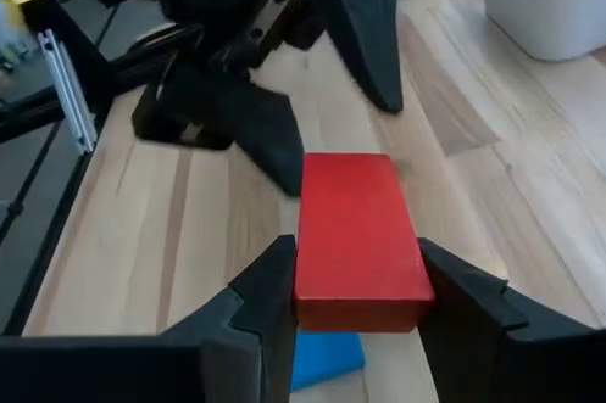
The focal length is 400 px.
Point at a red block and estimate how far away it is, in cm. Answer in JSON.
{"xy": [365, 292], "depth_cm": 8.4}
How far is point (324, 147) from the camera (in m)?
0.34
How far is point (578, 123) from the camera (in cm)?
26.8
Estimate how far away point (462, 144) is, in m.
0.29
